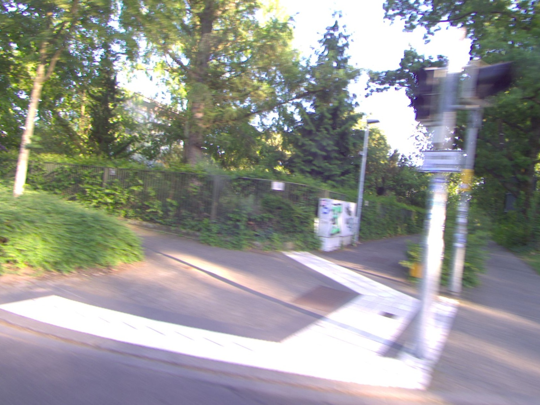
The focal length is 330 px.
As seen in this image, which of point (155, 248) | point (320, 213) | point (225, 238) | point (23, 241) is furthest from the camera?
point (320, 213)

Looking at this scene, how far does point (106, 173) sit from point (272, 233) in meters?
6.54

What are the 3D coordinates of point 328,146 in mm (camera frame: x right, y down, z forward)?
(2767, -2541, 15578)

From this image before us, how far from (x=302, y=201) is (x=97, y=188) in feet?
24.3

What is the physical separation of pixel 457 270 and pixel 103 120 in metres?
16.7

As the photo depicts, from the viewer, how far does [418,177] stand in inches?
1759

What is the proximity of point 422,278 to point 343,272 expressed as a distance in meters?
1.68

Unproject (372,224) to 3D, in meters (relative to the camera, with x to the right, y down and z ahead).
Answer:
(4.64, 0.95, 14.84)

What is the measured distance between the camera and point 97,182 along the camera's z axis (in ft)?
39.1

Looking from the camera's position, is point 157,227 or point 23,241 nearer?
point 23,241

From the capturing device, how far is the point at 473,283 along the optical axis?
690cm

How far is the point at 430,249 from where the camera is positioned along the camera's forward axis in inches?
286

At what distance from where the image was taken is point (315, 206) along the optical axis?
9844mm

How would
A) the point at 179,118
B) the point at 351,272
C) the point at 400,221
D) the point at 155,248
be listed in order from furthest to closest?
1. the point at 400,221
2. the point at 179,118
3. the point at 155,248
4. the point at 351,272

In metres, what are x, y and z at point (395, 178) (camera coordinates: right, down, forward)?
(15.75, -2.90, 41.06)

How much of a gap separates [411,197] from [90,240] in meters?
40.7

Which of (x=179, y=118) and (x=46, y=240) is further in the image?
(x=179, y=118)

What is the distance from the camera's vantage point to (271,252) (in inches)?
342

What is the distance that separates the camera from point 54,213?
599 cm

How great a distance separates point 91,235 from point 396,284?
18.9 ft

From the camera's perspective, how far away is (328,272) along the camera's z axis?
708cm

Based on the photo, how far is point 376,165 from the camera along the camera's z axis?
39248mm

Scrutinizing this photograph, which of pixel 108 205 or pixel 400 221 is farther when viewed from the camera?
pixel 400 221
